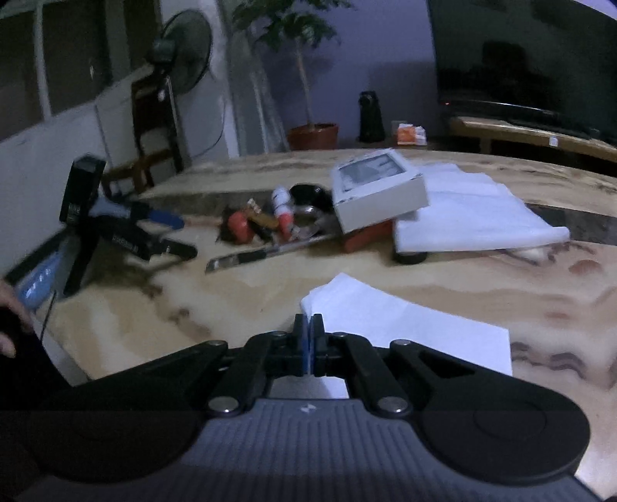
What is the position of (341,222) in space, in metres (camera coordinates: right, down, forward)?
(0.030, -0.027, 0.269)

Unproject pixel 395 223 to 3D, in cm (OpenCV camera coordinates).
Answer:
(8.2, -2.6, 26.5)

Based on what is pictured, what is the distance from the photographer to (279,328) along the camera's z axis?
0.719 feet

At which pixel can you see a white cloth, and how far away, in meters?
[474, 209], 0.300 meters

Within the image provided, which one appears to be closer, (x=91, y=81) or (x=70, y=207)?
(x=70, y=207)

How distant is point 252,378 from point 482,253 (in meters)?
0.273

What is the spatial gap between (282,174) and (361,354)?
53.0 centimetres

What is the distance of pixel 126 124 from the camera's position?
177.7 centimetres

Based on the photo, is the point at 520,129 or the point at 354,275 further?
the point at 520,129

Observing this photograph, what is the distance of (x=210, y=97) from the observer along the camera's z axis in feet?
3.984

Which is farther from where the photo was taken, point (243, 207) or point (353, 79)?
point (353, 79)

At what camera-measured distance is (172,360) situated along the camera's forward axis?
0.241 ft

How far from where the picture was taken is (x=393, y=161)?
299 mm

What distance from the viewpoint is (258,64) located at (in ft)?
3.915

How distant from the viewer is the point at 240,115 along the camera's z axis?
1312 mm

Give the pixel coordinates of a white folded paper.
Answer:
(405,328)

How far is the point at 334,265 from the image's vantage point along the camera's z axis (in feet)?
0.918

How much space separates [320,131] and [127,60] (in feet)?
7.691

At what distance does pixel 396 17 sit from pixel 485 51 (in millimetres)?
535

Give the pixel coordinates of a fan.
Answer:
(181, 50)
